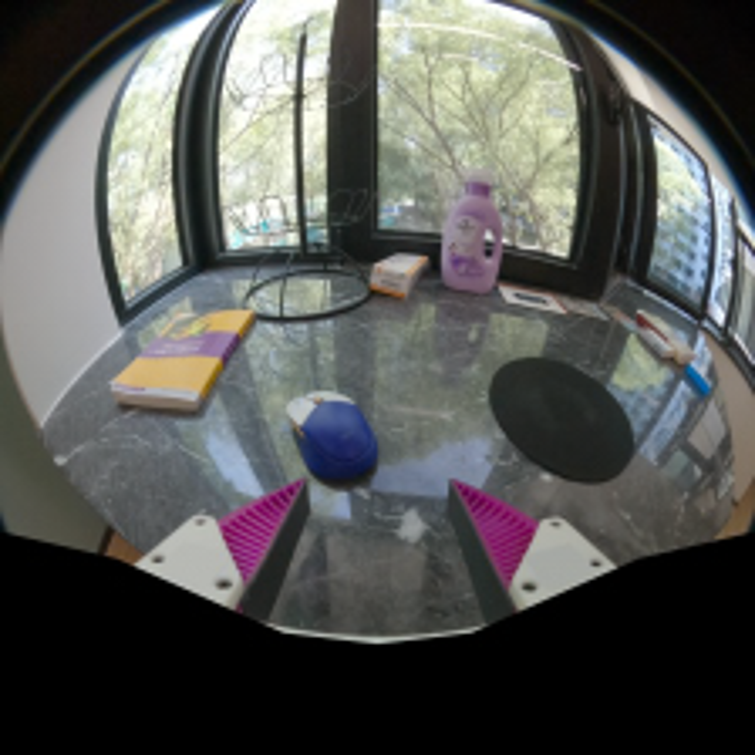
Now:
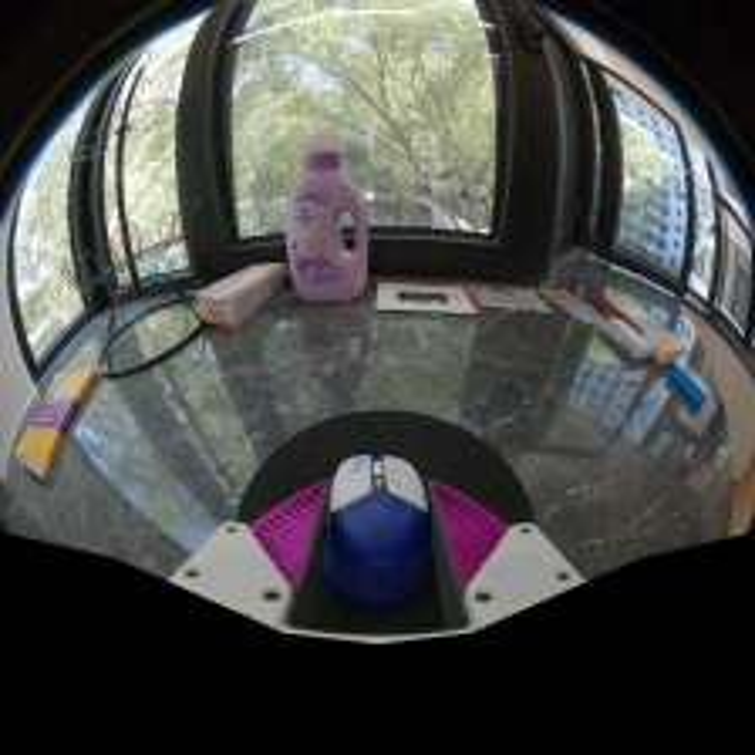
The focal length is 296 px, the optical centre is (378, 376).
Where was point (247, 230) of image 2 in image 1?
[382, 223]
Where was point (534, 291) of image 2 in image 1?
[596, 304]
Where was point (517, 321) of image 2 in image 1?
[590, 324]
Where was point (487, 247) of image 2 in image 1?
[566, 268]
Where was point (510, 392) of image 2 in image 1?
[599, 360]
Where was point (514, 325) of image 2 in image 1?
[589, 326]
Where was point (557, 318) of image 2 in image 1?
[613, 324]
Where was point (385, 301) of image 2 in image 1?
[509, 297]
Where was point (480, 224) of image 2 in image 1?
[562, 250]
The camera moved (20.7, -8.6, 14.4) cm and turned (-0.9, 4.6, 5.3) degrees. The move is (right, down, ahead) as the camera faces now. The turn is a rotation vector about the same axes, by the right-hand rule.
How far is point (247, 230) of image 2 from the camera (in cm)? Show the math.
Match in image 1: (382, 223)
Lens distortion: too large to triangulate
Depth ≈ 52.4 cm
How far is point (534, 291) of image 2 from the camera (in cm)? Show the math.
Match in image 1: (596, 304)
Lens distortion: too large to triangulate
Depth ≈ 52.1 cm
